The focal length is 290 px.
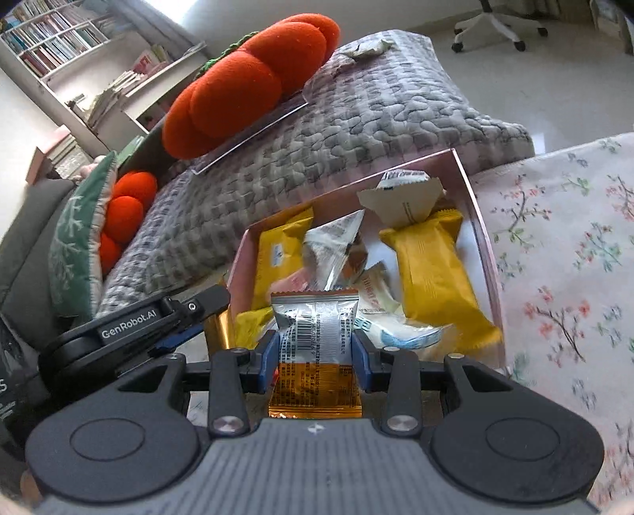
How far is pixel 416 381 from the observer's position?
0.239 feet

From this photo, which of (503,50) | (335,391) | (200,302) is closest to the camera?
(335,391)

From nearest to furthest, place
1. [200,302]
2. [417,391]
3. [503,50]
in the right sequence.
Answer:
[417,391] → [200,302] → [503,50]

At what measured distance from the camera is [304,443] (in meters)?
0.051

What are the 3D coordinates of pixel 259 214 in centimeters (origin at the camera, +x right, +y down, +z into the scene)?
(-6.4, -6.6, 34.3)

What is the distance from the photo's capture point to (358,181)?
268 mm

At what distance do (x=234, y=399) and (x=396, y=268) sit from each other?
19.8 cm

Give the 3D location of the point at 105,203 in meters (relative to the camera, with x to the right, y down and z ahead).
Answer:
(-0.468, -0.147, 0.530)

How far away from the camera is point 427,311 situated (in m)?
0.168

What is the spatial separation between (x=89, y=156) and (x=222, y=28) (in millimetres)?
1199

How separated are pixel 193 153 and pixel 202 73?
146 millimetres

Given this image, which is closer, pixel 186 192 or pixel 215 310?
pixel 215 310

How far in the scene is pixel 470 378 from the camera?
0.247 feet

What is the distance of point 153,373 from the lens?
0.076 metres

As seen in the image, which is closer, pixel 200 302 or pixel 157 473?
pixel 157 473

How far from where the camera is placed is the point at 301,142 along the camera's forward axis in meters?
0.323

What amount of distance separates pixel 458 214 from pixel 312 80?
351 mm

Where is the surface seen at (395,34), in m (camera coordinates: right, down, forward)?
(0.175, -0.502, 0.464)

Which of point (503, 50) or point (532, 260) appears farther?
point (503, 50)

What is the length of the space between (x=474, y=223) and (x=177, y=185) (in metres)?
0.635

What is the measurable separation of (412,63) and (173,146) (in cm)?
39.8

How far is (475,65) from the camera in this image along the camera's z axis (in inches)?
36.02

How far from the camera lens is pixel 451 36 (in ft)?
3.889
